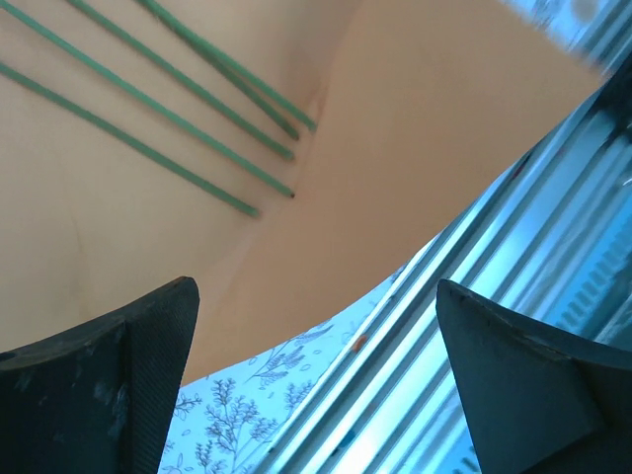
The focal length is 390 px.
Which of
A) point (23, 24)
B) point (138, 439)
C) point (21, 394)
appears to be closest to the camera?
point (21, 394)

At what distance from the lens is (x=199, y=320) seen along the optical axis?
0.816 feet

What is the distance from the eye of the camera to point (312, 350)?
0.879 ft

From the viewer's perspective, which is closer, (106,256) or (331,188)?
(106,256)

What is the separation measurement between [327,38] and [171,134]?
12.6 cm

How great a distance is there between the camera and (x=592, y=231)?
1.073ft

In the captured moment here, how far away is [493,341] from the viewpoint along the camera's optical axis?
100 mm

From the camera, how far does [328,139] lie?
0.875 feet

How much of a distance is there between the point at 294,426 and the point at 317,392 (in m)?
0.027

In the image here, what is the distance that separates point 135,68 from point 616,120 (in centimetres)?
38.5

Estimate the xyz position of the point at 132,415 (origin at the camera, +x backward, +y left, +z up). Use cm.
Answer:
(-9.8, 4.6, -4.6)

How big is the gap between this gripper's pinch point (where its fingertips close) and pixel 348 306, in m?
0.130

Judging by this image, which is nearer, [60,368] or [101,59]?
[60,368]

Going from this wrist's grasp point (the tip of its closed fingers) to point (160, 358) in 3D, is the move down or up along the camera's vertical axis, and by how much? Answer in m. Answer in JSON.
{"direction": "down", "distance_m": 0.017}

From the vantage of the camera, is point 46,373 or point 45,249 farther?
point 45,249

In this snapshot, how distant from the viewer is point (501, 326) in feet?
0.313

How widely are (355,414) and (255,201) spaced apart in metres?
0.167

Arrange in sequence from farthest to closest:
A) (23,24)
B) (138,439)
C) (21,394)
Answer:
(23,24) > (138,439) > (21,394)

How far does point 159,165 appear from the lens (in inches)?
9.49

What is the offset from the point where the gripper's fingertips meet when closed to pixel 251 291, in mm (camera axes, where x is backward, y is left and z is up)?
(-107, 42, -17)

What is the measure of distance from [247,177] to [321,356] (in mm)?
133

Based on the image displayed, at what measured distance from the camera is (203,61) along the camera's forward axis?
0.247 m

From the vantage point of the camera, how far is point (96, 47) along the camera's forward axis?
23.1 centimetres

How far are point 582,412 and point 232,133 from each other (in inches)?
9.12

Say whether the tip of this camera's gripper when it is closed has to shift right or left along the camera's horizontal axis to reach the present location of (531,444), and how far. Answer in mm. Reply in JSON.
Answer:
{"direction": "right", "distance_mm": 46}

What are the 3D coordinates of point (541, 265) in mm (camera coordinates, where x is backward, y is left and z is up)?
(-315, -188, -22)

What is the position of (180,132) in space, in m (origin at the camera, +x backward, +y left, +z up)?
(-0.244, 0.084, 0.066)
